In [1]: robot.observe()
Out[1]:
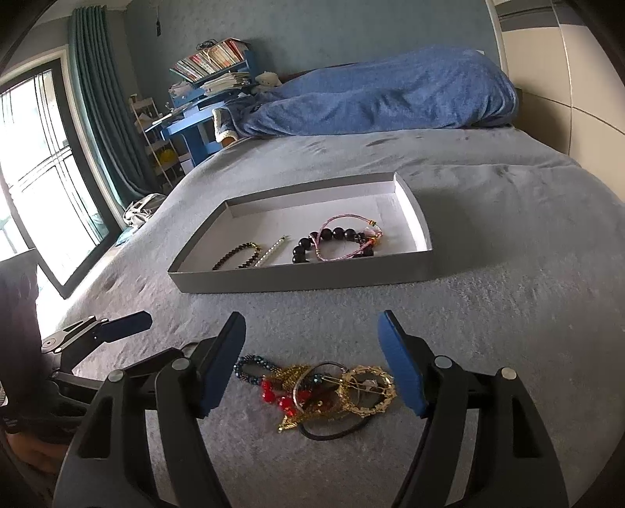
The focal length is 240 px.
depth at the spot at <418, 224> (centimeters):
23.8
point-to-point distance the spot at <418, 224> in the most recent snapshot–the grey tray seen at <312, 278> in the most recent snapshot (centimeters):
12.7
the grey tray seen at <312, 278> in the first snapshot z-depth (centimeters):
22.4
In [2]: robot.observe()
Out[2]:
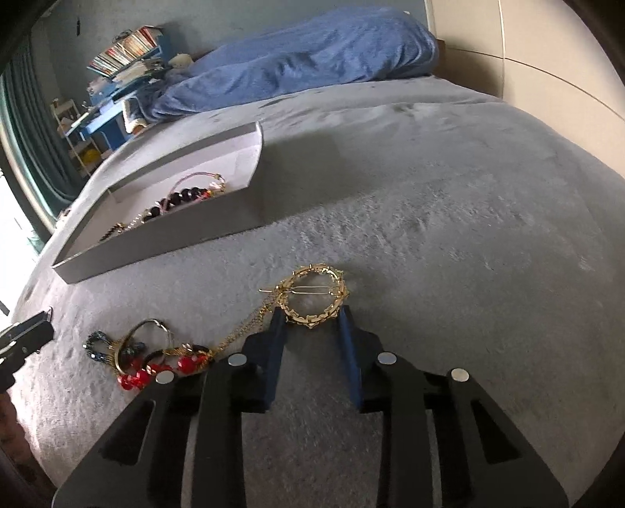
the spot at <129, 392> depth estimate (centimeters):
10.1
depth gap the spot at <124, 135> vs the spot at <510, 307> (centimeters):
129.5
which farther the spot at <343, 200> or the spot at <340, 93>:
spot at <340, 93>
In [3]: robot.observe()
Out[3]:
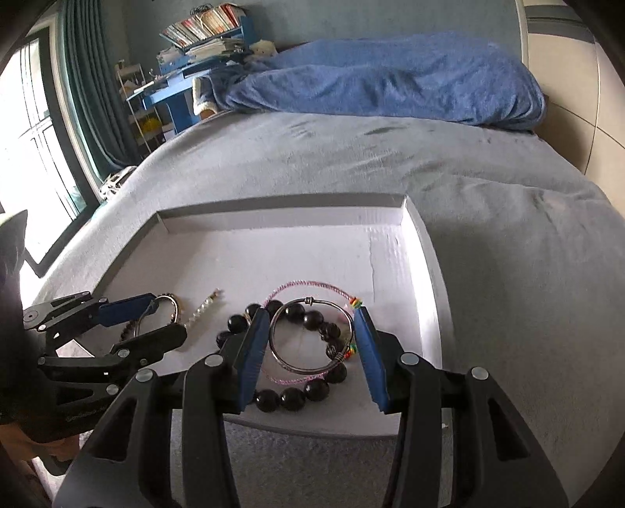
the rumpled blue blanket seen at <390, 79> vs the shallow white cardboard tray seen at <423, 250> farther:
rumpled blue blanket
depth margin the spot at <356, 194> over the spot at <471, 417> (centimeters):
16.9
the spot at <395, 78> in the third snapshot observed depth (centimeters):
62.0
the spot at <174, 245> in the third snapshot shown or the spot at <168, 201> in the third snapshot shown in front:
spot at <174, 245> in the third snapshot shown
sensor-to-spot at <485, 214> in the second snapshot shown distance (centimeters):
14.9
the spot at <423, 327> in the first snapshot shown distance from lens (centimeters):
17.3
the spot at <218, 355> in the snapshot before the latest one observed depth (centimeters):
11.5
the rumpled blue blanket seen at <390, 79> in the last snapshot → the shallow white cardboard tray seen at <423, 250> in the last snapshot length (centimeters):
78.3
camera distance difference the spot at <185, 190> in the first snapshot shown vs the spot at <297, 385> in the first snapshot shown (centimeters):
48.8
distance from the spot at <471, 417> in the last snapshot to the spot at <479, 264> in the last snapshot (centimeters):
17.9
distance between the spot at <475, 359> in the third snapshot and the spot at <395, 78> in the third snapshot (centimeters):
86.4
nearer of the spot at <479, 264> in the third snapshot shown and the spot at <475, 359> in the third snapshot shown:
spot at <475, 359> in the third snapshot shown
